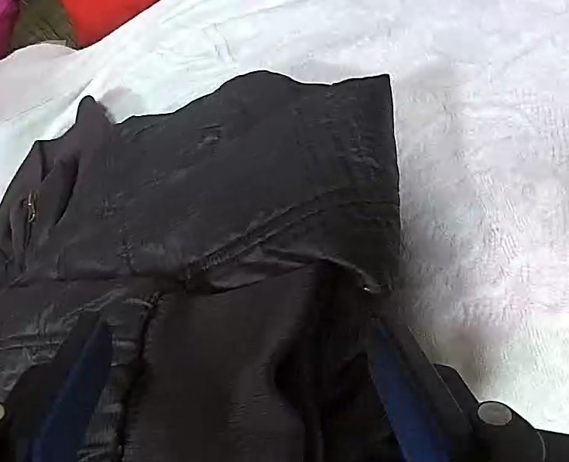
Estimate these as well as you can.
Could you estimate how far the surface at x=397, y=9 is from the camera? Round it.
Around 11 inches.
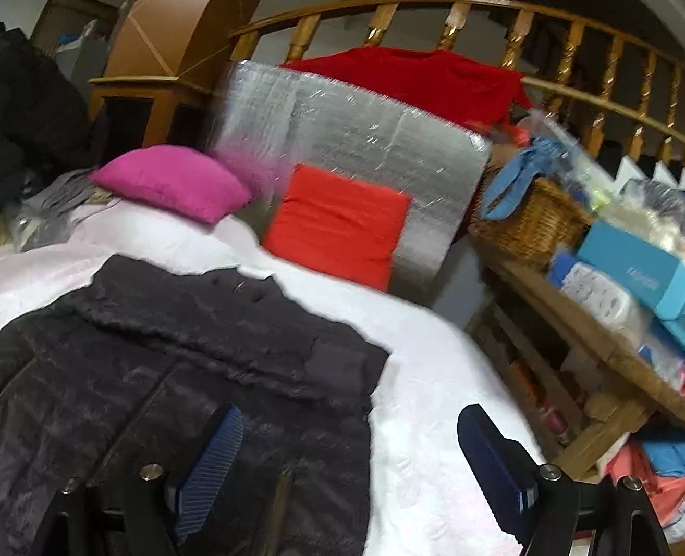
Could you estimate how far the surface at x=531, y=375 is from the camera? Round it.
Around 35 inches.
